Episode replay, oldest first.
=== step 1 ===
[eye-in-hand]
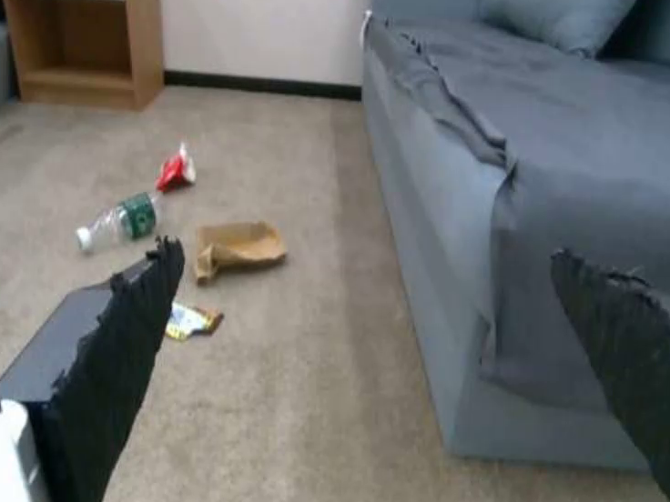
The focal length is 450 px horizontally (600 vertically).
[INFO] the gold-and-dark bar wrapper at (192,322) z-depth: 73.7 cm
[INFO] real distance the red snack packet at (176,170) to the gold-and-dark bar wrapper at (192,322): 45.3 cm
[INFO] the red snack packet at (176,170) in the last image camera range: 109.0 cm
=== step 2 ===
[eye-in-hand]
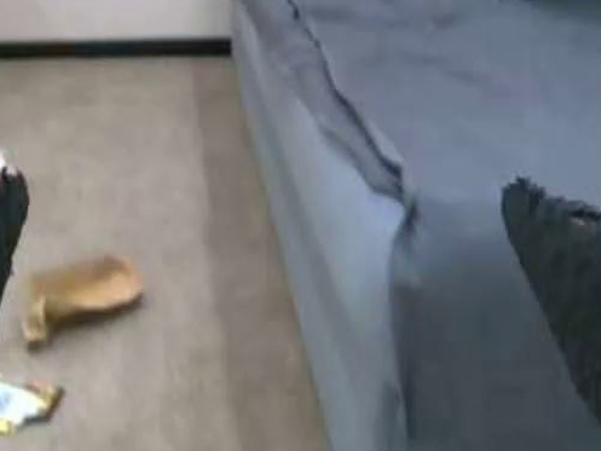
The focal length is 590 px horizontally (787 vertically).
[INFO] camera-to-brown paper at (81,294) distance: 83.6 cm
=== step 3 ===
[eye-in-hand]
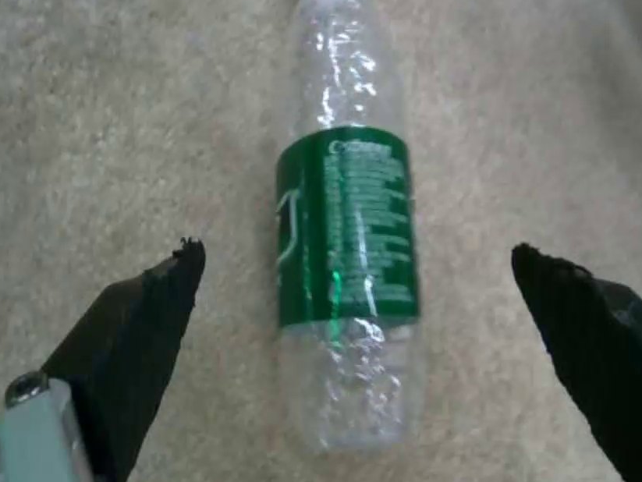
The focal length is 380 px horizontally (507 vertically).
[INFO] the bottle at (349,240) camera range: 13.2 cm
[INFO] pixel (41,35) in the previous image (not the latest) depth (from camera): 175.9 cm
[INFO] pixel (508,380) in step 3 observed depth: 22.2 cm
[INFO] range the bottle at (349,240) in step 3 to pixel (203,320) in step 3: 7.0 cm
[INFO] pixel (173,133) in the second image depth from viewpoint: 142.6 cm
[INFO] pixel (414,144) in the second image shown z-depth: 57.1 cm
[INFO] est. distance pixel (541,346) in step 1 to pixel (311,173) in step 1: 90.9 cm
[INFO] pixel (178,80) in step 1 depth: 183.8 cm
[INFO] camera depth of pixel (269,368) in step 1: 68.8 cm
